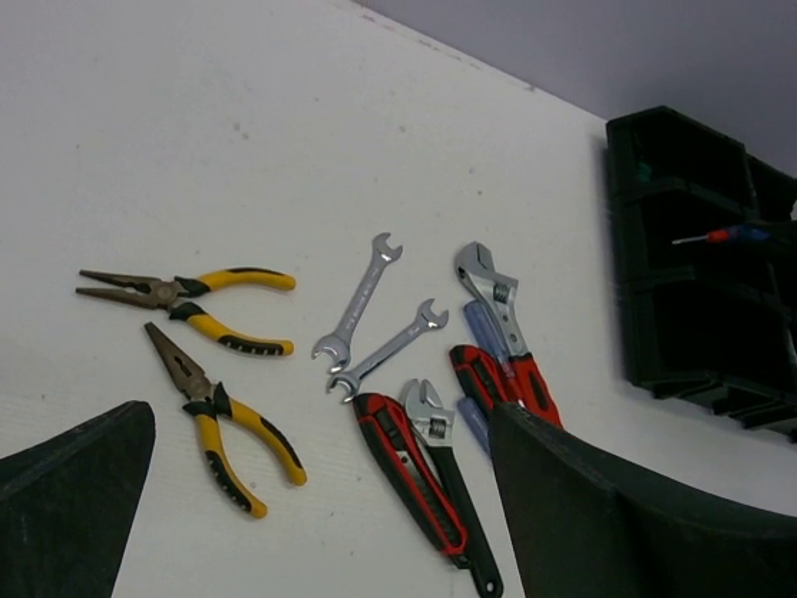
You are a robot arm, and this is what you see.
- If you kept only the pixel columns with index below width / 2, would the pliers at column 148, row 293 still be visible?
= yes
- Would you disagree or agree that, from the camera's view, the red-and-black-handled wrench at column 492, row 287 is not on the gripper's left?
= agree
